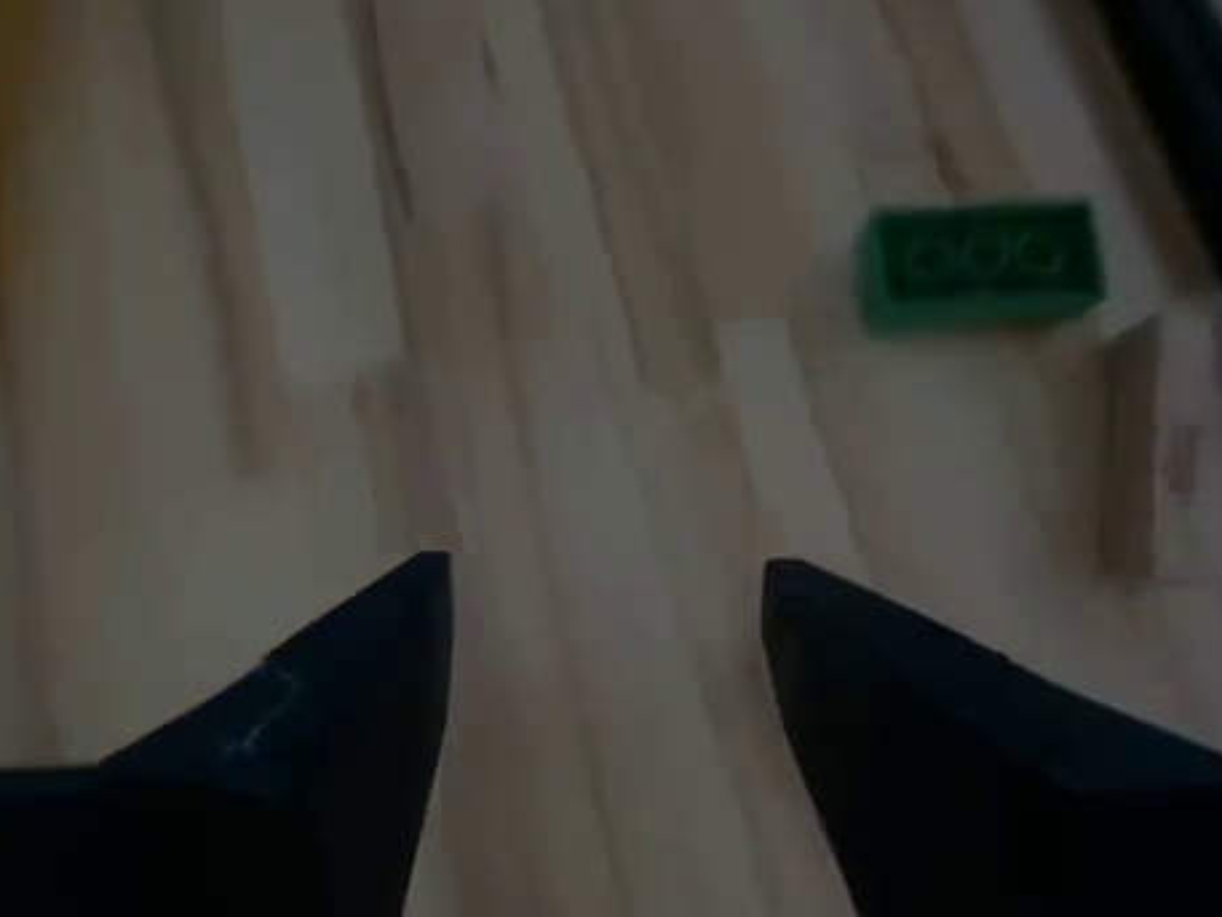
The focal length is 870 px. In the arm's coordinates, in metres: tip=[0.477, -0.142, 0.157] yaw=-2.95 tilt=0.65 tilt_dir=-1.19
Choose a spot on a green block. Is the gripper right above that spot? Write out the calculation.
Green block: pixel (982, 257)
Where the gripper would land: (646, 649)
Error right in the image ≈ 0.104 m
Error up in the image ≈ 0.113 m
Image right, in the arm's axes = (cos(yaw), sin(yaw)) = (cos(-2.95), sin(-2.95)) = (-0.982, -0.190)
Image up, in the arm's axes = (-sin(yaw), cos(yaw)) = (0.190, -0.982)
Move = error right × image right + error up × image up = 0.104 × (-0.982, -0.190) + 0.113 × (0.190, -0.982) = (-0.081, -0.131) m
Goal = tip + move = (0.477, -0.142) + (-0.081, -0.131) = (0.396, -0.273) m
Distance to move = √((-0.081)² + (-0.131)²) = 0.154 m
Lined up (within 0.02 m)? 0.154 ≥ 0.02, so no
